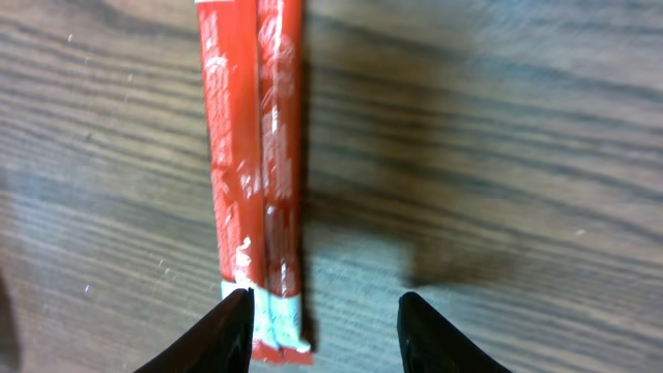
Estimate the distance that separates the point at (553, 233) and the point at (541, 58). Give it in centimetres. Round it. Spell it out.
Five centimetres.
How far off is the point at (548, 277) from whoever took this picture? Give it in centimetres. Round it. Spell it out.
Nine centimetres.
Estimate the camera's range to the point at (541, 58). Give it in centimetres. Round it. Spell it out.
Eight centimetres.
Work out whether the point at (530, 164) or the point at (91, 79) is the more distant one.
The point at (91, 79).
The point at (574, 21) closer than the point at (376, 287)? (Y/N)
Y.
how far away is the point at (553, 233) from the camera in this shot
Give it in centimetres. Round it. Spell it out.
Nine centimetres.
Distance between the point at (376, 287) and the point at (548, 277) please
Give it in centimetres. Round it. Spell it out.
Five centimetres.
